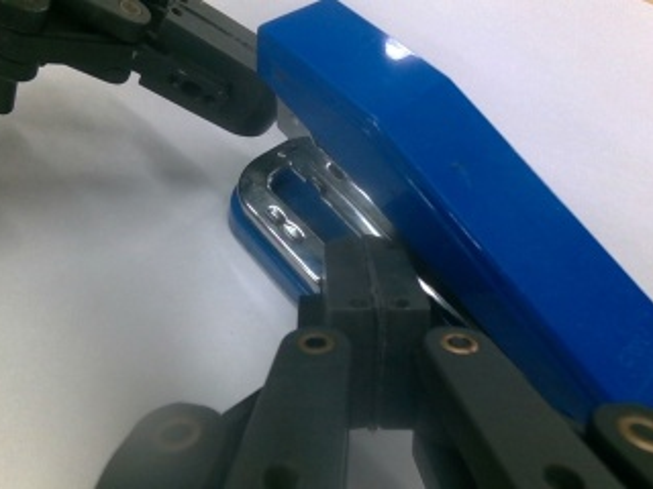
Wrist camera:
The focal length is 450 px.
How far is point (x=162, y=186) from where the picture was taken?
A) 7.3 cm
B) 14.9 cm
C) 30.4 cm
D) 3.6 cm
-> B
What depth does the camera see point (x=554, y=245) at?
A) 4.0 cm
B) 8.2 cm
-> B
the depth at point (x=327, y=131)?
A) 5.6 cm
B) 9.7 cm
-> B
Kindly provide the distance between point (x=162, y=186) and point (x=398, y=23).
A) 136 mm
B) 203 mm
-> A
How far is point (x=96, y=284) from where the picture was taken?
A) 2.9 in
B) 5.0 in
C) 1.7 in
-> B
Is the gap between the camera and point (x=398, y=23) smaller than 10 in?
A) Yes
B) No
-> A
